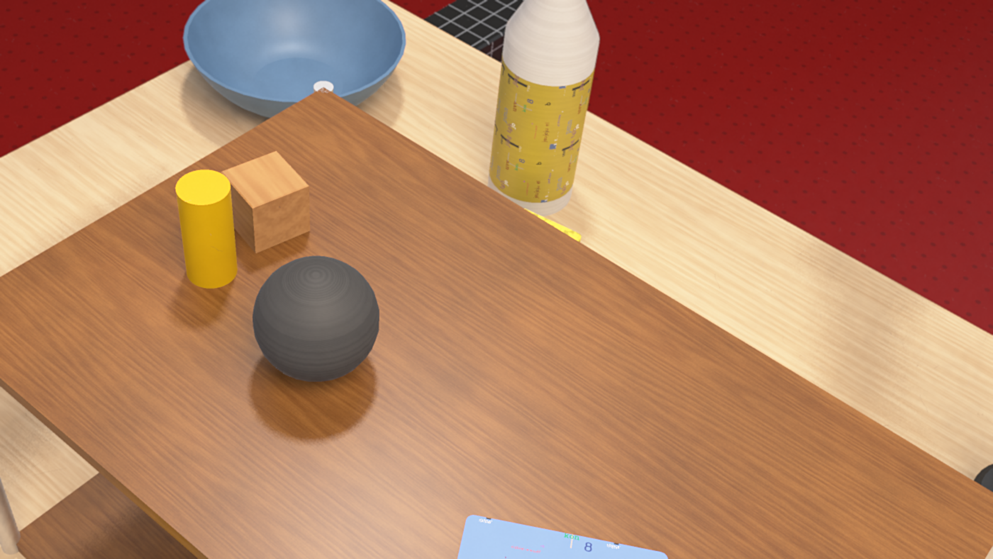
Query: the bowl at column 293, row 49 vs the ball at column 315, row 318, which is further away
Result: The bowl
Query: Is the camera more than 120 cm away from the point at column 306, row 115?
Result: No
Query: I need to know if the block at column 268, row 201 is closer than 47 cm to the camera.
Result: No
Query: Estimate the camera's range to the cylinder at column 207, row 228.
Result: Roughly 55.6 cm
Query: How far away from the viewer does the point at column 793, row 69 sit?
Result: Roughly 262.5 cm
